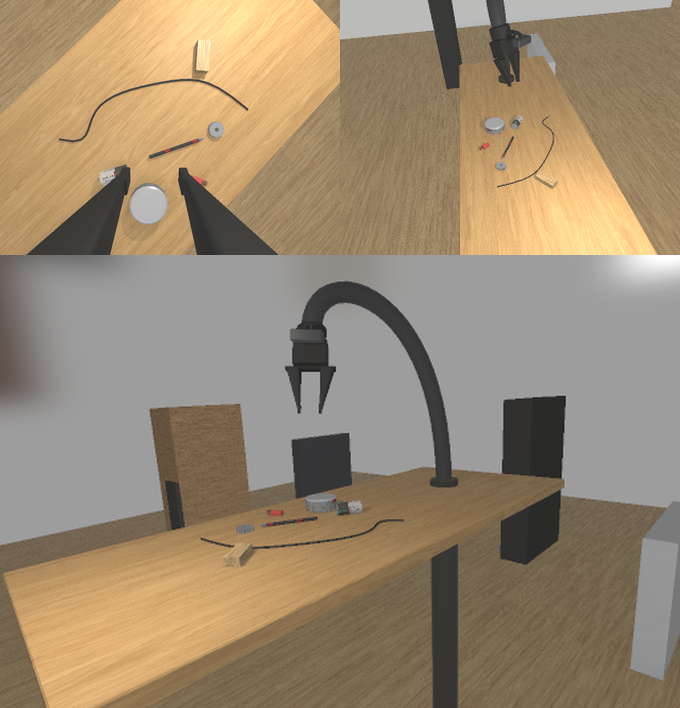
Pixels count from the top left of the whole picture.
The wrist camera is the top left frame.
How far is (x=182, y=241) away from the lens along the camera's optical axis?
405 mm

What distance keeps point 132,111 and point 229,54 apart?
0.281 metres

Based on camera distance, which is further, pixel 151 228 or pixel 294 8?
pixel 294 8

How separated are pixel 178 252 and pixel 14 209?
1.303ft

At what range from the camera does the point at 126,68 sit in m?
0.406

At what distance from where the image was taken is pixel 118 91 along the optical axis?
400mm

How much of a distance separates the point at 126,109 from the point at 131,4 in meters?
0.253

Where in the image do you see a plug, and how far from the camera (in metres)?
(200, 180), 0.405 metres

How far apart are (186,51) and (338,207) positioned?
198.8cm

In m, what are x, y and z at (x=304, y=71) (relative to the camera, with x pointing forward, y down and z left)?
(0.474, -0.144, -0.346)

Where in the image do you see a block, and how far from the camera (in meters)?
(202,56), 0.415 meters

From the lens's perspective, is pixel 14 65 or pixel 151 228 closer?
pixel 151 228

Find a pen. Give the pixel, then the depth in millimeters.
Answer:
(174, 147), 405 millimeters

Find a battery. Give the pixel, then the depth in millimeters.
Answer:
(110, 174), 358 millimeters

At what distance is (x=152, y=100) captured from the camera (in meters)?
0.411

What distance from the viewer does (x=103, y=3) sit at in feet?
4.357

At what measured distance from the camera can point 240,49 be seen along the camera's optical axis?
1.479 feet

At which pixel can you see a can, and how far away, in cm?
(147, 203), 36.3 cm

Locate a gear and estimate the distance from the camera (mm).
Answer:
[219,128], 422 mm

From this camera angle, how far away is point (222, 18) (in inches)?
17.62

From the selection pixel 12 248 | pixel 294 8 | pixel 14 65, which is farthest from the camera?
pixel 14 65

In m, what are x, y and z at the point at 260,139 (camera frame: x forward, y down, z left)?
(0.447, 0.032, -0.227)

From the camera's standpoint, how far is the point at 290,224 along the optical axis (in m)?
1.470
